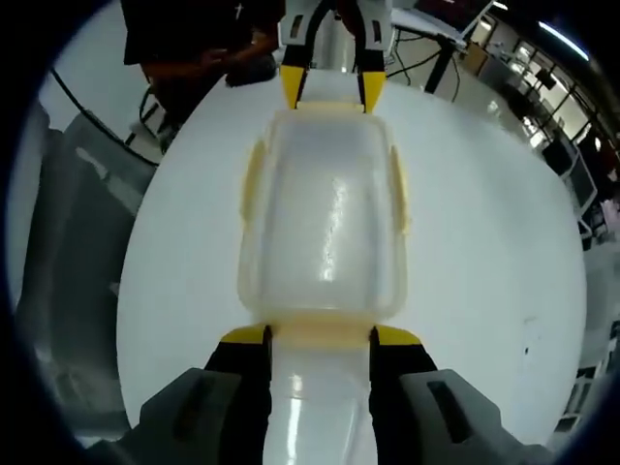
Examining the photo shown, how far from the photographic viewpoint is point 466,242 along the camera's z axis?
0.201 metres

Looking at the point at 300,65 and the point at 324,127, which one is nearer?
the point at 300,65

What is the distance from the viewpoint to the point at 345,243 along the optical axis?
0.563 feet

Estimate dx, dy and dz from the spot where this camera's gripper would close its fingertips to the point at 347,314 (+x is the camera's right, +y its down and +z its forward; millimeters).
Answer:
(12, 8, 26)

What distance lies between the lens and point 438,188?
0.224m

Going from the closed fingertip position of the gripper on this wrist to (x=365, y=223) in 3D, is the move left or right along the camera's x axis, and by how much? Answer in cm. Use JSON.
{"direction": "right", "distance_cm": 3.1}

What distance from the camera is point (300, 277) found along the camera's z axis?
0.531 ft

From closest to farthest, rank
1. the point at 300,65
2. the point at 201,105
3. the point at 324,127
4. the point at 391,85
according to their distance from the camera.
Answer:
the point at 300,65, the point at 324,127, the point at 201,105, the point at 391,85

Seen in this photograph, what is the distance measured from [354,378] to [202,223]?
0.217 m

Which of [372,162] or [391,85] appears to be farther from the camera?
[391,85]

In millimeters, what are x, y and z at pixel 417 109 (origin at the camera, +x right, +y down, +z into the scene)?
(176, -223, 283)

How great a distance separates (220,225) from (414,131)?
296mm

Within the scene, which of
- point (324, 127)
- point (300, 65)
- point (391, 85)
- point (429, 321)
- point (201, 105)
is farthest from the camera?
point (391, 85)

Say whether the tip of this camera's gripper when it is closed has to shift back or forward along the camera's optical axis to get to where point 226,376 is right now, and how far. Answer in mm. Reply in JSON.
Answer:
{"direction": "back", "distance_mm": 73}

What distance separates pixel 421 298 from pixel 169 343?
265 millimetres

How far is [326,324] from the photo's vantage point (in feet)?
0.356

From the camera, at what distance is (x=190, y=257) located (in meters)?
0.182

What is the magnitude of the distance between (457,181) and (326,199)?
0.197 meters

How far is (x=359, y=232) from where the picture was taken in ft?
0.574

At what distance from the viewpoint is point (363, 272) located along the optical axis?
0.539 feet

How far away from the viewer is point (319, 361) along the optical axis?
157 millimetres

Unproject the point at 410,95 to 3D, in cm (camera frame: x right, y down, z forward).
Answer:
(18.1, -27.4, 30.2)

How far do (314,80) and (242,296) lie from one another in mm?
365

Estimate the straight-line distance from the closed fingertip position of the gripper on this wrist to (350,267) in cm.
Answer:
4.9

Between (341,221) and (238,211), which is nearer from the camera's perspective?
(341,221)

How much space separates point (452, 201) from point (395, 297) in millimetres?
150

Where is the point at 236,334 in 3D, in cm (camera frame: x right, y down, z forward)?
(-4.1, 5.0, 8.8)
